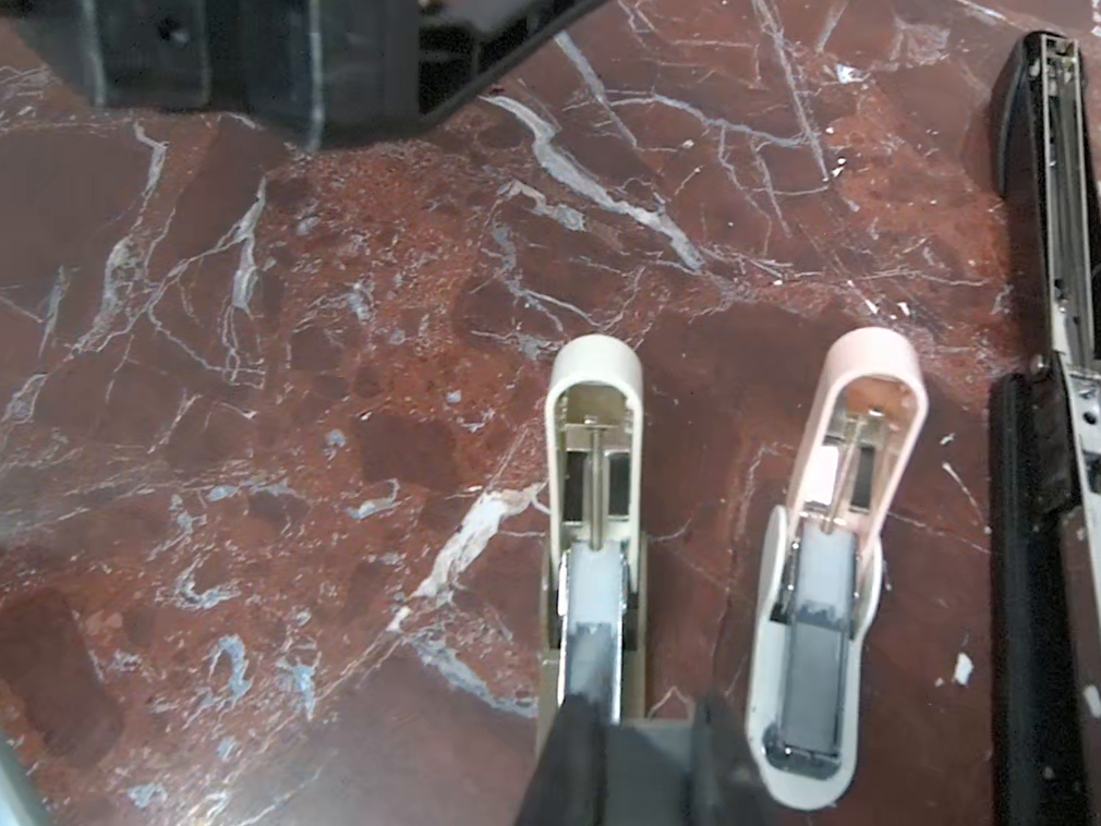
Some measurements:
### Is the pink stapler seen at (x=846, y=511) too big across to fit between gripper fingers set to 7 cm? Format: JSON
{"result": false}

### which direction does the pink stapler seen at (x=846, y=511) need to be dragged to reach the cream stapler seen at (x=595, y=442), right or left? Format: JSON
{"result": "left"}

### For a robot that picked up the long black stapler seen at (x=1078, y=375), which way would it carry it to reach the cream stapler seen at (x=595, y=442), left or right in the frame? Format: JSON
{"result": "left"}

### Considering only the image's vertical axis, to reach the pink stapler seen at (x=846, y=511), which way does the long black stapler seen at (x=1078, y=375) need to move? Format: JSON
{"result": "down"}

